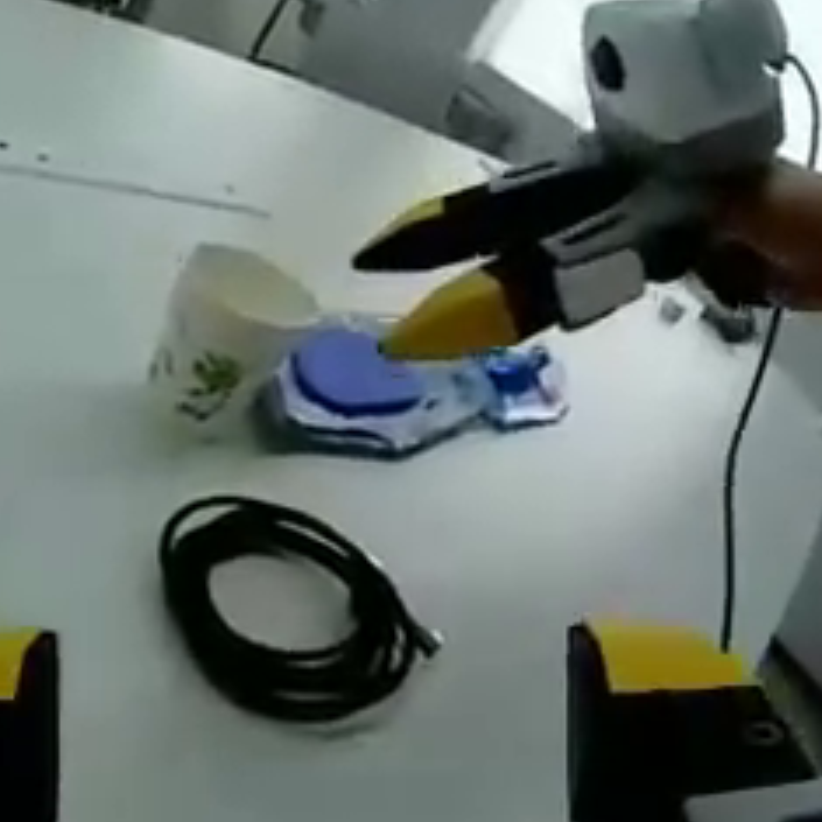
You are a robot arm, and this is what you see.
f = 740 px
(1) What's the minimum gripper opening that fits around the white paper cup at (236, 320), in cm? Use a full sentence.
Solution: The white paper cup at (236, 320) has a width of 5.8 centimetres.
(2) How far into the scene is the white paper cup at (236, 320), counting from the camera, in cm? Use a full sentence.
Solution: In camera coordinates, the white paper cup at (236, 320) has a depth of 32.9 centimetres.
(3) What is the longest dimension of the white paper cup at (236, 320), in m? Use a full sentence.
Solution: The physical length of the white paper cup at (236, 320) comes to roughly 0.093 metres.
